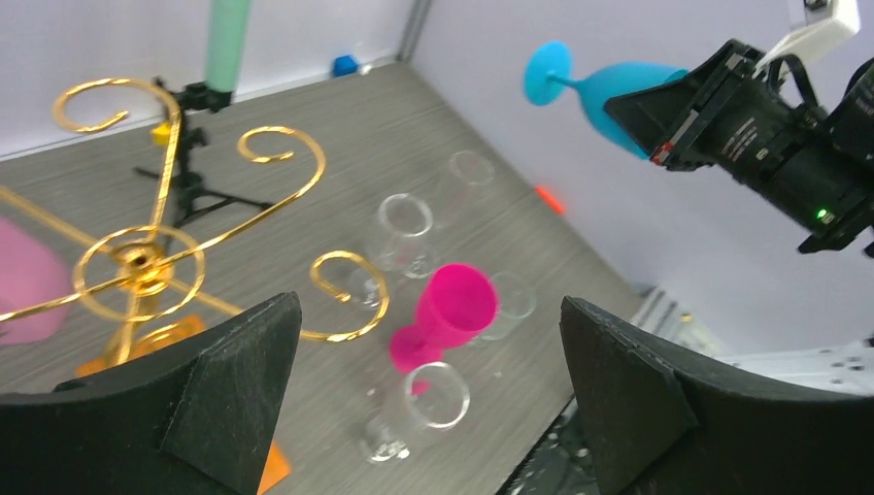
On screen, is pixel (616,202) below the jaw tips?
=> No.
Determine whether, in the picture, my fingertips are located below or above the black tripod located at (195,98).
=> The fingertips appear below the black tripod located at (195,98) in the picture.
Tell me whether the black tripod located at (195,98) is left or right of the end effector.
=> Left, as far as I can tell.
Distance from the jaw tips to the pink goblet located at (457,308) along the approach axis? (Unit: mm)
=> Roughly 208 millimeters.
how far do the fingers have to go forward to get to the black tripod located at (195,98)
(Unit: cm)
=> Something like 32.9 centimeters.
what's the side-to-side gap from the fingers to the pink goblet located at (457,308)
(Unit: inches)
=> Something like 1.1 inches right.
